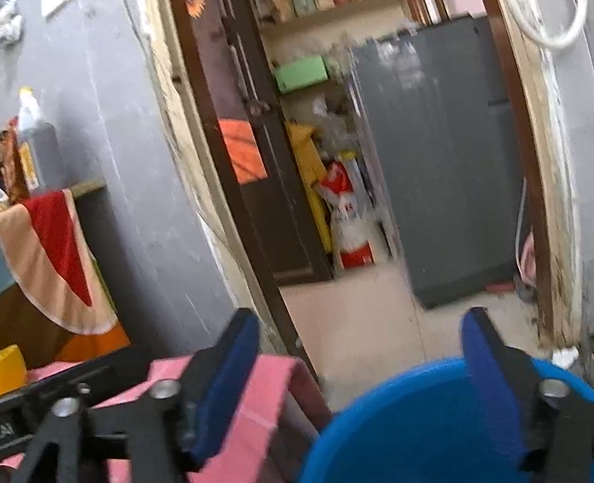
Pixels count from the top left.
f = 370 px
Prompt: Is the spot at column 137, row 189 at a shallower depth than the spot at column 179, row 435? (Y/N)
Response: N

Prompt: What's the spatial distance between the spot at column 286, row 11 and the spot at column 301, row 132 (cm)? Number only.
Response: 75.2

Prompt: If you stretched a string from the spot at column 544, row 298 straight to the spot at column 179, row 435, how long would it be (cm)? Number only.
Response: 95.6

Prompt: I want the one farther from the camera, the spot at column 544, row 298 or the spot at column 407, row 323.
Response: spot at column 407, row 323

